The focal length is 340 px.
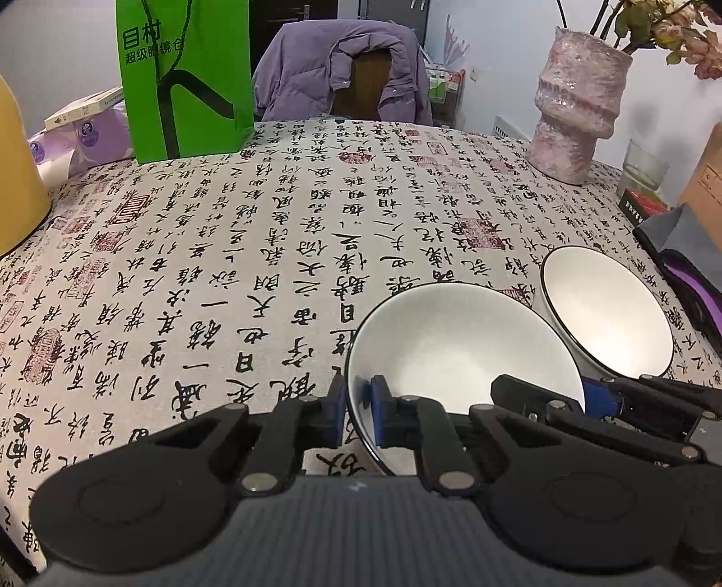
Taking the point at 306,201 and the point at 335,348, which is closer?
the point at 335,348

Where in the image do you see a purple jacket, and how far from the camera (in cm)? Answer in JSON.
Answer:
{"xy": [342, 72], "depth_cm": 88.1}

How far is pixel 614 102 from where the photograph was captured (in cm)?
31.5

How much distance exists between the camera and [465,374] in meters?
0.174

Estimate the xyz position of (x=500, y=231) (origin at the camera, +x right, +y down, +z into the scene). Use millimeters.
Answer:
(144, -70, 319)

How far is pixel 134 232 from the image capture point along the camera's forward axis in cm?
29.0

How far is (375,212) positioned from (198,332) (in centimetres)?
19.9

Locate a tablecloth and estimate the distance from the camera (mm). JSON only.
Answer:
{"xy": [225, 253], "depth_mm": 272}

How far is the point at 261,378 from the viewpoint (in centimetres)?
19.7

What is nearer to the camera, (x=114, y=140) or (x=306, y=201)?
(x=306, y=201)

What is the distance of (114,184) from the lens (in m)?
0.352

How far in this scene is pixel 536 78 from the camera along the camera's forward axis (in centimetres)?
93.4

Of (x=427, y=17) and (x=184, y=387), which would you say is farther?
(x=427, y=17)

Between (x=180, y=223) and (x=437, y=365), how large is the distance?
0.913 ft

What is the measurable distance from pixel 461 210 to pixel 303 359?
9.29 inches

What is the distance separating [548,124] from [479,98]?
131.8 cm

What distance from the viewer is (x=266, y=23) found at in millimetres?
3200

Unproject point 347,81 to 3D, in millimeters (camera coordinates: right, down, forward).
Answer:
(-36, -686, 898)

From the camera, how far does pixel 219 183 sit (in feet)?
1.166
